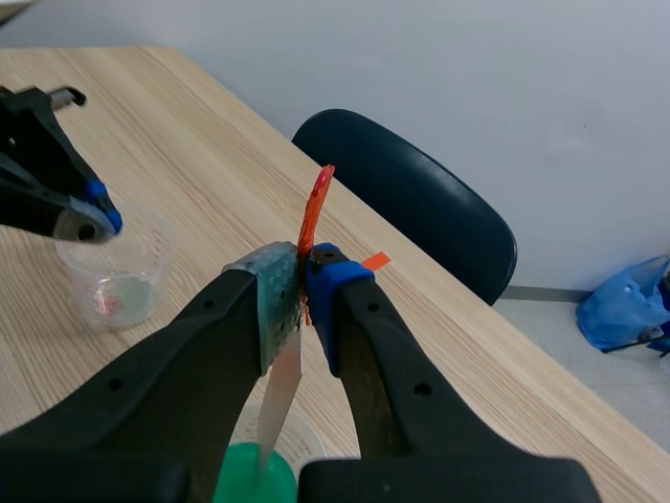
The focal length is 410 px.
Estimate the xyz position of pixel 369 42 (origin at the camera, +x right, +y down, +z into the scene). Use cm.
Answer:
(6.2, -45.6, 89.8)

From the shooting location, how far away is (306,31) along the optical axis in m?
0.861

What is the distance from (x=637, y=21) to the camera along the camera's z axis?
3.181 ft

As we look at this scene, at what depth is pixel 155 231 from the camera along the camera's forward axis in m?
0.390

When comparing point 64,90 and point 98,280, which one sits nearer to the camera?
point 64,90

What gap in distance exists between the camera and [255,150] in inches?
26.36

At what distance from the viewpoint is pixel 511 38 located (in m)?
0.945

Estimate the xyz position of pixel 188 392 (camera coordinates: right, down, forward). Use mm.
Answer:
(-28, 26, 75)

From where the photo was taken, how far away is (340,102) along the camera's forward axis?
98.9 cm

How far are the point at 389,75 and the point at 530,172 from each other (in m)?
0.581

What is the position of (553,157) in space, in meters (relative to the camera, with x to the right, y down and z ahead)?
(0.644, -0.277, 1.233)

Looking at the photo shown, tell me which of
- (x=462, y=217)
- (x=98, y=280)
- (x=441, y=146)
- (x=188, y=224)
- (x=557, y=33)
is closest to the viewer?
(x=98, y=280)

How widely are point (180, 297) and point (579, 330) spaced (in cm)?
185.1

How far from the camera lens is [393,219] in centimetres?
67.1

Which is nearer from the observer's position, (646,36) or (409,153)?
(409,153)

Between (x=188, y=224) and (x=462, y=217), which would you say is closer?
(x=188, y=224)

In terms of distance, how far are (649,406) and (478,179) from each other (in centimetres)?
121.5

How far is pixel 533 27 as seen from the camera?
0.936m

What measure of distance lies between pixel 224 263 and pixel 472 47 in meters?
0.805

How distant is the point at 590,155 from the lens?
49.27 inches

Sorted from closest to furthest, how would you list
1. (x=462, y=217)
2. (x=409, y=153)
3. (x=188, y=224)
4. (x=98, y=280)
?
1. (x=98, y=280)
2. (x=188, y=224)
3. (x=462, y=217)
4. (x=409, y=153)

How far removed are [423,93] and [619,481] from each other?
2.821 ft

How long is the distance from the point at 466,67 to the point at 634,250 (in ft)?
3.954
